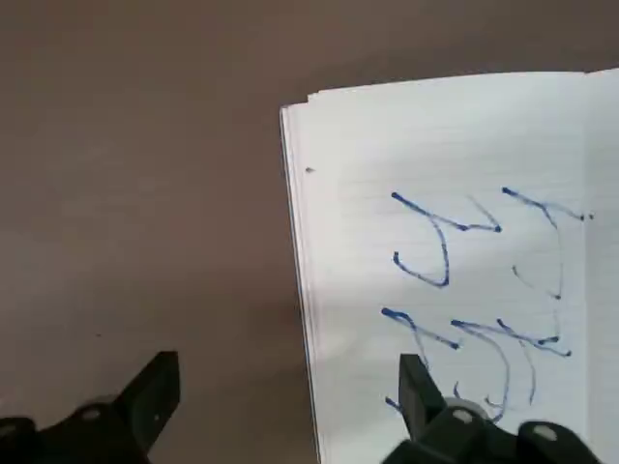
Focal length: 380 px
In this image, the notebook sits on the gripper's right.
